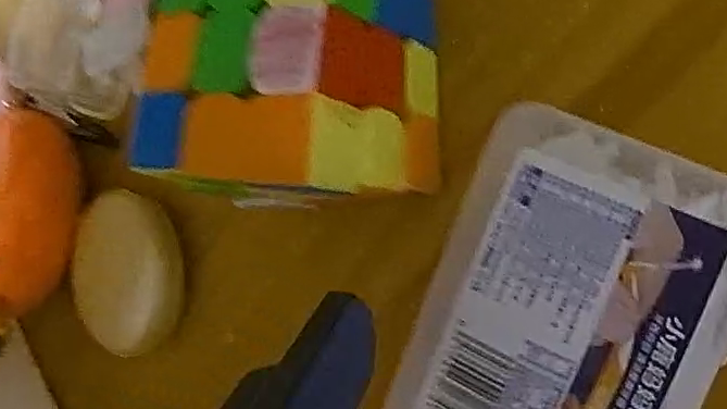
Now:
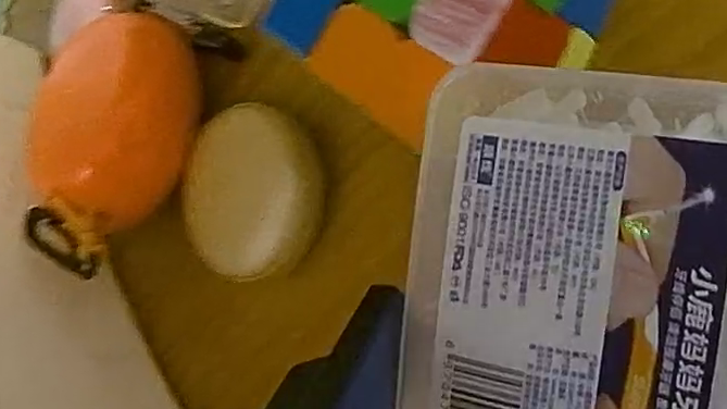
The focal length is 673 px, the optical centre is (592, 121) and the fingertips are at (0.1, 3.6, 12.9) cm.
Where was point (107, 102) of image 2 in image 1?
out of view
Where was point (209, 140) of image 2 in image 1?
[87, 227]
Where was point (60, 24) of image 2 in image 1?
out of view
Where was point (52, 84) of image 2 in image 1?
out of view
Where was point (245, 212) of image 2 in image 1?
[121, 293]
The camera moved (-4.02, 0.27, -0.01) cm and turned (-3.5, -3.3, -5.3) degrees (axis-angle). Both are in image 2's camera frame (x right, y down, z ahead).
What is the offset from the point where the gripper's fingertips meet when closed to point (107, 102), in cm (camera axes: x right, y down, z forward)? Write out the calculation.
In image 1: out of view, so can't triangulate
Estimated depth ≈ 17.1 cm
Right of the camera ≈ -15.3 cm
Down from the camera ≈ -0.6 cm
From the fingertips = (right, down, depth) - fingertips = (-15.3, -0.6, 17.1) - (0.1, 3.6, 12.9) = (-15.4, -4.2, 4.2) cm
Between the fingers? no
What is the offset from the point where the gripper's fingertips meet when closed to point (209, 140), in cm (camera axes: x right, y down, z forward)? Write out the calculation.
In image 1: (87, 227)
Lens distortion: too large to triangulate
Estimated depth ≈ 19.1 cm
Right of the camera ≈ -12.3 cm
Down from the camera ≈ 0.6 cm
From the fingertips = (right, down, depth) - fingertips = (-12.3, 0.6, 19.1) - (0.1, 3.6, 12.9) = (-12.4, -3.0, 6.2) cm
Between the fingers? no
